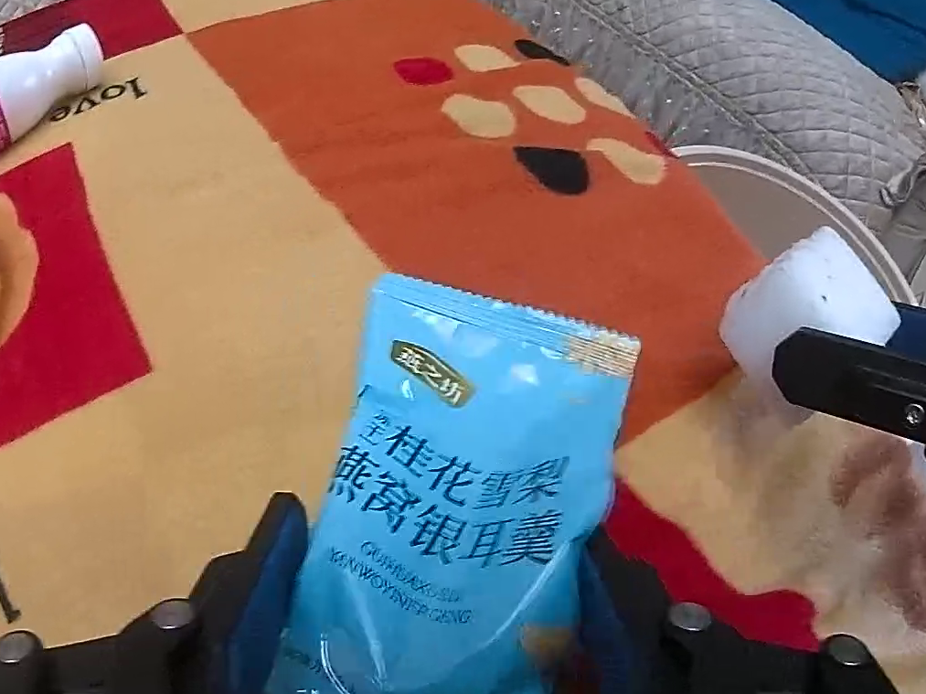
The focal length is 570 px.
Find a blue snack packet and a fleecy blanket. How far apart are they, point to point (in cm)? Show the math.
Blue snack packet: at (457, 499), depth ≈ 11.1 cm
Fleecy blanket: at (274, 161), depth ≈ 21.2 cm
Difference across the image ≈ 13.1 cm
Depth difference = 21.2 - 11.1 = 10.1 cm
Distance = √(difference across the image² + depth difference²) = √(13.1² + 10.1²) = 16.5 cm
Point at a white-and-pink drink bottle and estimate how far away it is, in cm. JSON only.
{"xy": [5, 101], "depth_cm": 19.2}
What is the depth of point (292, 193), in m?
0.202
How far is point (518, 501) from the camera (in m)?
0.110
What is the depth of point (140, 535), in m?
0.134
